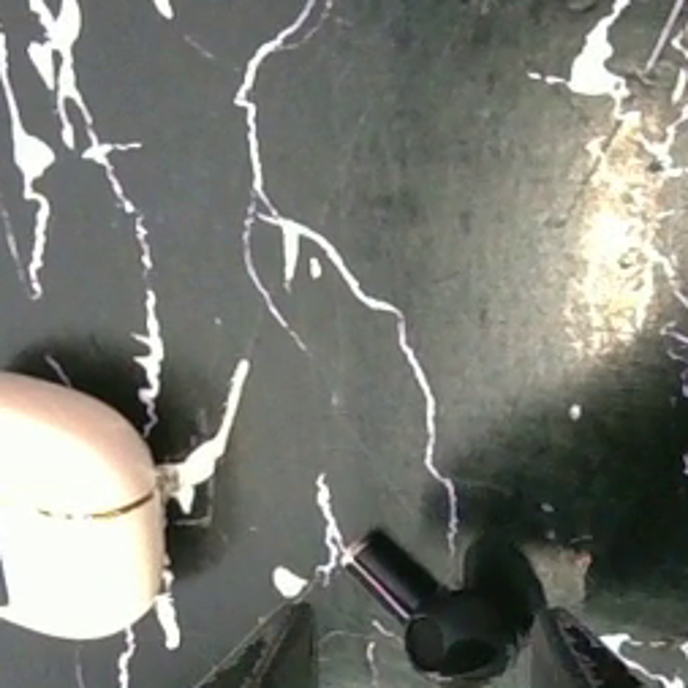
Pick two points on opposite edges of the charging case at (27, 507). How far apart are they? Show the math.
Real span ≈ 4.3 cm
Edges: (27, 376), (27, 626)
Span in the image = 626 - 376 = 250 px
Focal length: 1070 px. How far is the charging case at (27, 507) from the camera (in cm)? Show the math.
Depth = focal length · real span / span in the image = 1070 · 4.3 / 250 = 18.4 cm
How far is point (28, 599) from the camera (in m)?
0.182
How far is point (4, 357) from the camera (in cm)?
19.6
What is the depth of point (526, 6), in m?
0.129
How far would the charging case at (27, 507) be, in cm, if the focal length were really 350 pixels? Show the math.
Depth = focal length · real span / span in the image = 350 · 4.3 / 250 = 6.0 cm
